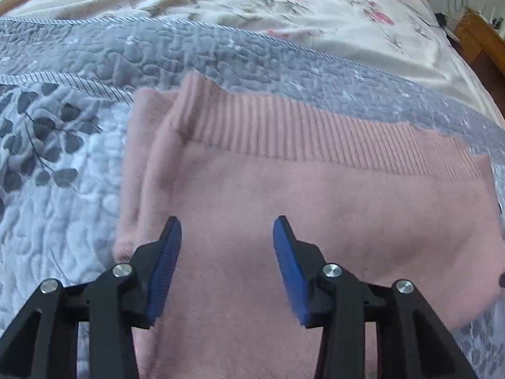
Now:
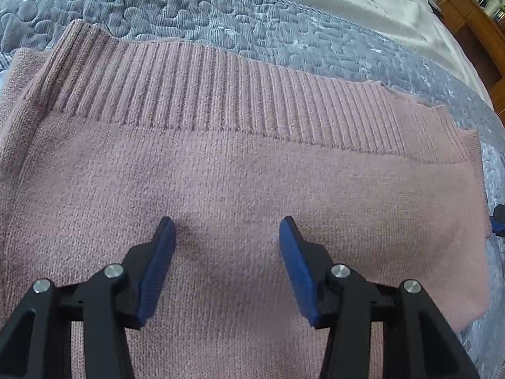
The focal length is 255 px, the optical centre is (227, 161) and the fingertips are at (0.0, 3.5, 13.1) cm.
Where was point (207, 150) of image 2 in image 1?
[305, 173]
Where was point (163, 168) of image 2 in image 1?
[278, 185]
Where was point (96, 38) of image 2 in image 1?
[212, 88]
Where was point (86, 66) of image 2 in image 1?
[211, 109]
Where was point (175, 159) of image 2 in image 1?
[285, 178]
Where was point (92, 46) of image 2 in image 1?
[211, 93]
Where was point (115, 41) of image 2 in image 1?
[224, 91]
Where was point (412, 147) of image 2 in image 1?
[435, 170]
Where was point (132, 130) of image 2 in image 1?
[254, 157]
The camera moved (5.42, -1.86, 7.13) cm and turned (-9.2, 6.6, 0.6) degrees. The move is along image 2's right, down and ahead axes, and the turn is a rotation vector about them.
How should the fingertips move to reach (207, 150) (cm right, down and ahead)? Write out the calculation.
Match in image 1: (305, 173)
Lens distortion: small
Corrected for the turn = (305, 173) rotated by (9.2, -6.6, -0.6) degrees = (274, 131)
Parallax in x = 274 - 207 = 67 px
Pixels from centre = 274 - 227 = 47 px
Depth = (focal length · move right - pixels from centre · move ahead) / parallax = (255 · 5.42 - 47 · 7.13) / 67 = (1382.1 - 335.11) / 67 = 1046.99 / 67 = 15.6 cm
Right of the camera = (x - centre x) · depth / focal length = (207 - 227) · 15.6 / 255 = -1.2 cm
Down from the camera = (y - centre y) · depth / focal length = (150 - 161) · 15.6 / 255 = -0.7 cm
From the fingertips = (right, down, depth) - fingertips = (-1.2, -0.7, 15.6) - (0.0, 3.5, 13.1) = (-1.2, -4.2, 2.5) cm
Between the fingers? no
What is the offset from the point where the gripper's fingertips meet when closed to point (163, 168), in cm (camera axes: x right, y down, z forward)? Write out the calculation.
Match in image 1: (278, 185)
Lens distortion: small
Corrected for the turn = (278, 185) rotated by (9.2, -6.6, -0.6) degrees = (248, 143)
Parallax in x = 248 - 163 = 85 px
Pixels from centre = 248 - 227 = 21 px
Depth = (focal length · move right - pixels from centre · move ahead) / parallax = (255 · 5.42 - 21 · 7.13) / 85 = (1382.1 - 149.73) / 85 = 1232.37 / 85 = 14.5 cm
Right of the camera = (x - centre x) · depth / focal length = (163 - 227) · 14.5 / 255 = -3.6 cm
Down from the camera = (y - centre y) · depth / focal length = (168 - 161) · 14.5 / 255 = 0.4 cm
From the fingertips = (right, down, depth) - fingertips = (-3.6, 0.4, 14.5) - (0.0, 3.5, 13.1) = (-3.6, -3.1, 1.4) cm
Between the fingers? no
